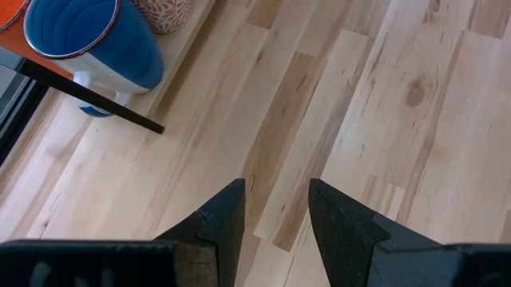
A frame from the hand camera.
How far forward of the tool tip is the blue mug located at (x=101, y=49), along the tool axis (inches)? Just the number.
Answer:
4.8
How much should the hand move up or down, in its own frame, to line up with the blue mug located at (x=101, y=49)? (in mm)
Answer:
up: 58
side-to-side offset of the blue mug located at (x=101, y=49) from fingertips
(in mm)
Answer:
left: 136
